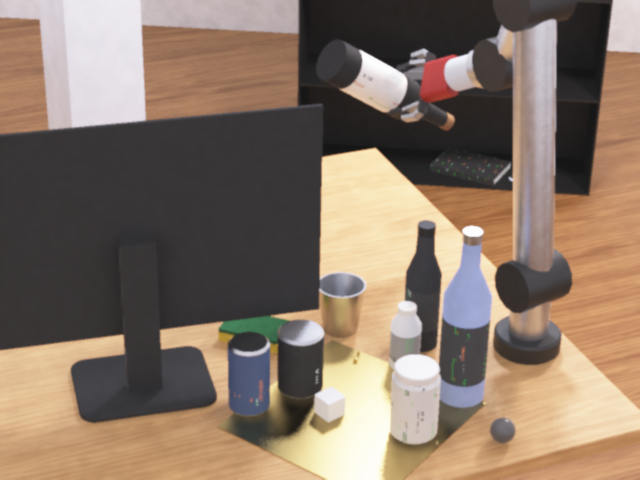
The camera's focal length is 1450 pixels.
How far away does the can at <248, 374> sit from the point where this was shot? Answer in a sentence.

The can at <248, 374> is at a depth of 7.3 feet.

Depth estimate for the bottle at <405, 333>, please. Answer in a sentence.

The distance between the lens and the bottle at <405, 333> is 7.7 feet.

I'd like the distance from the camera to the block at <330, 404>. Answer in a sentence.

From the lens, the block at <330, 404> is about 7.4 feet away.

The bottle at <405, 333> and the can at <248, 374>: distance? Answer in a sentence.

The 3D distance between the bottle at <405, 333> and the can at <248, 374> comes to 0.9 feet.

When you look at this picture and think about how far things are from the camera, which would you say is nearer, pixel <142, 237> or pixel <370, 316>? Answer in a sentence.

Checking pixel <142, 237> against pixel <370, 316>, the one with less depth is pixel <142, 237>.

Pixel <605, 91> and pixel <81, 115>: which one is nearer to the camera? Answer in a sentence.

Of pixel <605, 91> and pixel <81, 115>, the camera is closer to pixel <81, 115>.

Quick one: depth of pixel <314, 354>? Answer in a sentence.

Pixel <314, 354> sits 7.5 feet from the camera.

